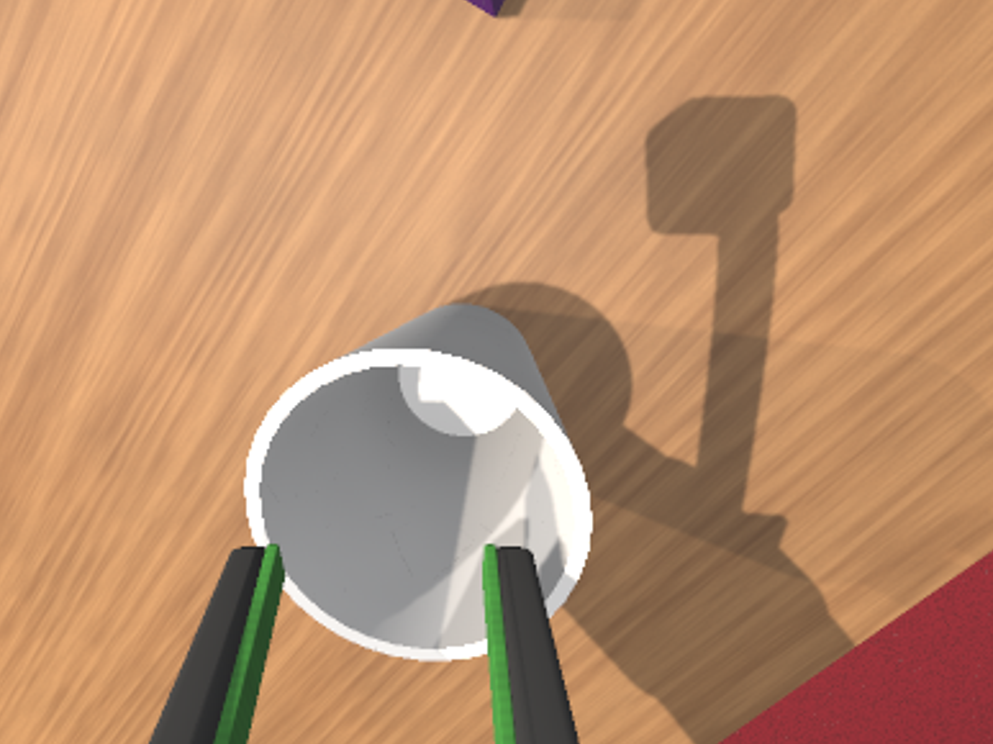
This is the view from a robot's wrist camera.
Checking pixel (455, 170) against the cup, the one nearer my gripper is the cup.
The off-center distance of pixel (101, 481) from the gripper centerline is 12.1 cm left.
